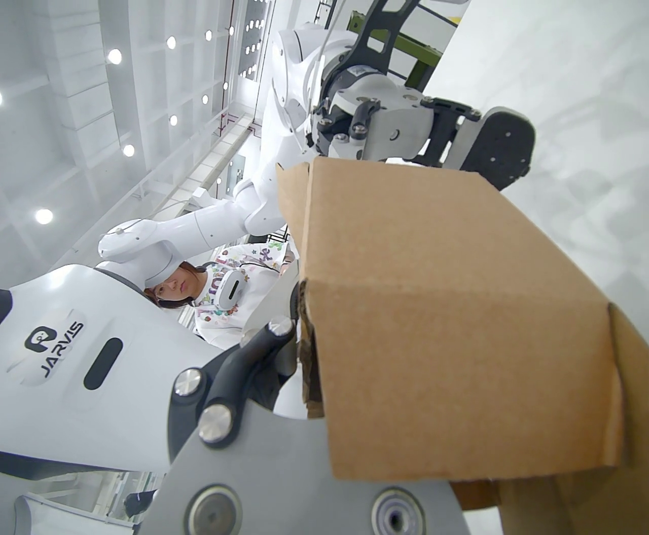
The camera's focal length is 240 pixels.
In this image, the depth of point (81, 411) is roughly 26.5 cm.
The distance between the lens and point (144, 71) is 386.0 cm.
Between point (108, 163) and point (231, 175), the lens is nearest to point (108, 163).
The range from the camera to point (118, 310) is 34.6 cm.
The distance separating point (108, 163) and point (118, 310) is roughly 530.1 cm.
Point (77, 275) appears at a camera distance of 35.9 cm.
